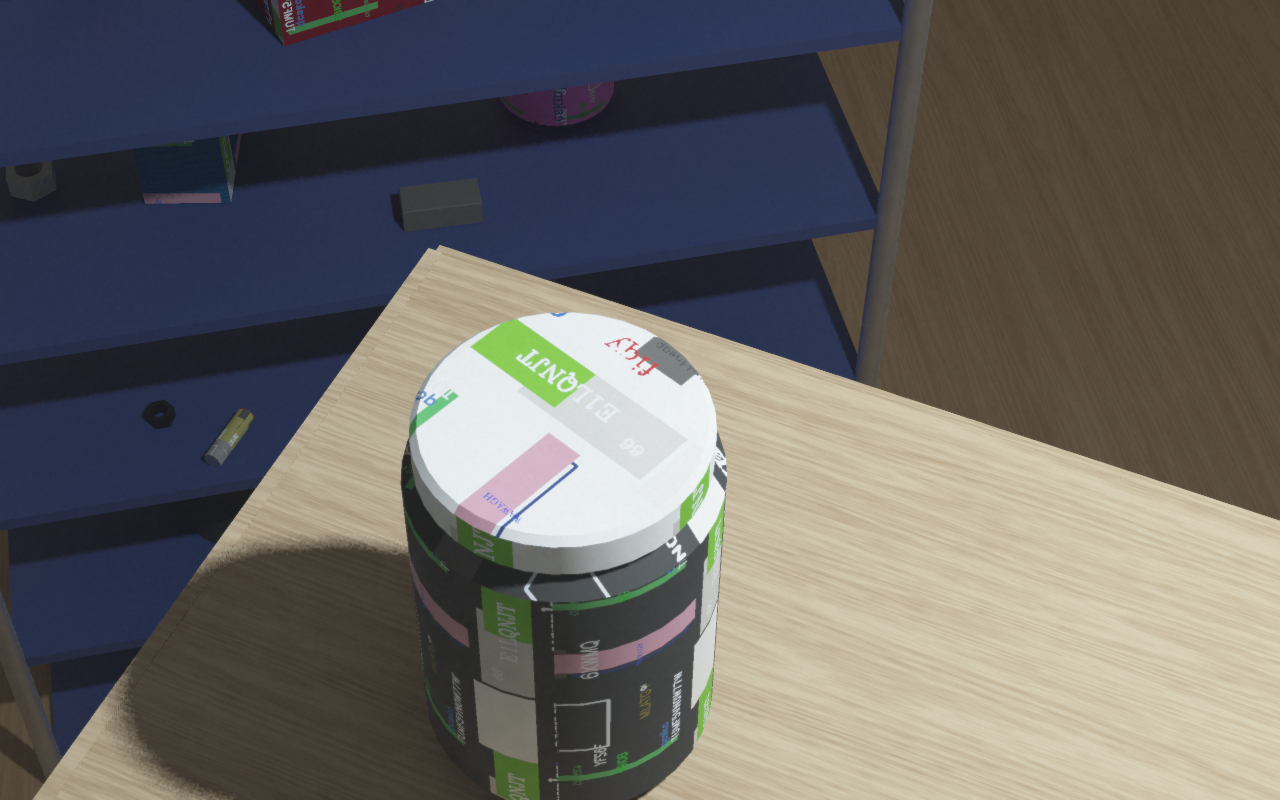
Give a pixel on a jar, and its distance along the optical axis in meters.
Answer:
(565, 555), 0.513 meters

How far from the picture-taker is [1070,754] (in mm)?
620

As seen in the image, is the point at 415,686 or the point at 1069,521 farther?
the point at 1069,521

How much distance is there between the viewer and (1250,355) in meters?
2.145

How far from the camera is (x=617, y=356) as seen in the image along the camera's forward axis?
54.9cm

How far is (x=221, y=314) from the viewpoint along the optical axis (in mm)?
1442

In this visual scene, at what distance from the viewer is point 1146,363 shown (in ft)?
7.010

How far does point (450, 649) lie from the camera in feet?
1.836

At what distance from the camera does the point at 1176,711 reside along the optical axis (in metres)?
0.630

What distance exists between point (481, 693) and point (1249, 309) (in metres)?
1.765

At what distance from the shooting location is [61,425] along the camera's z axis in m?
1.601

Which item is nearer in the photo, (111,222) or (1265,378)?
(111,222)

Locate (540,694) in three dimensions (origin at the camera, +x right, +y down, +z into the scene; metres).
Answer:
(-0.026, 0.077, 0.554)

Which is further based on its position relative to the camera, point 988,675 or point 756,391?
point 756,391

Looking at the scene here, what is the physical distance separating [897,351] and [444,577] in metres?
1.641

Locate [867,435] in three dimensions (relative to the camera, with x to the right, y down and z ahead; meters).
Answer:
(0.075, 0.012, 0.699)

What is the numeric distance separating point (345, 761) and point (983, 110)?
1883 mm

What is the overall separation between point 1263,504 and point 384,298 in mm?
968
